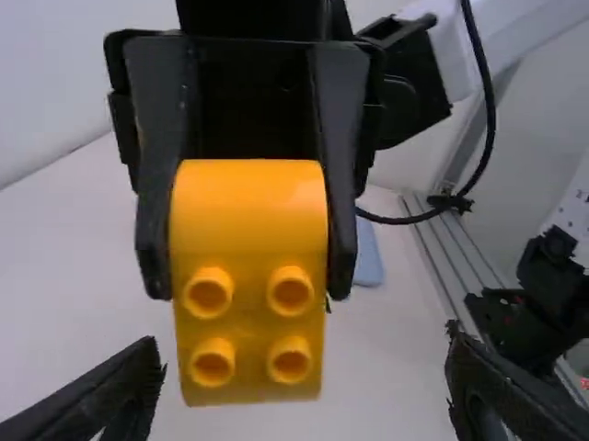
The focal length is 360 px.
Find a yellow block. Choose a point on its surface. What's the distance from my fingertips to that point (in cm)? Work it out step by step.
Where the fingertips would meet: at (304, 354), depth: about 9.5 cm
Yellow block: at (248, 220), depth: about 7.2 cm
Ahead = object depth - fingertip depth = 7.2 - 9.5 = -2.3 cm
Right of the fingertips: about -1.1 cm
Down from the fingertips: about -3.5 cm
Distance = sqrt(ahead^2 + right^2 + down^2) = sqrt((-2.3)^2 + (-1.1)^2 + (-3.5)^2) = 4.3 cm
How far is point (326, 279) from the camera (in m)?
0.076
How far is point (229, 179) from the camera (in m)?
0.076
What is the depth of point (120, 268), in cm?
44.0
